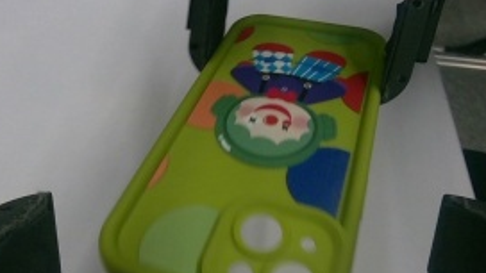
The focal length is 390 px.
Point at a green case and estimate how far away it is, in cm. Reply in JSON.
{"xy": [231, 229], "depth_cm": 12.0}
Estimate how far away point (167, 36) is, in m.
0.351
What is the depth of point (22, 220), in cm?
7.4
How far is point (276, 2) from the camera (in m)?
0.380
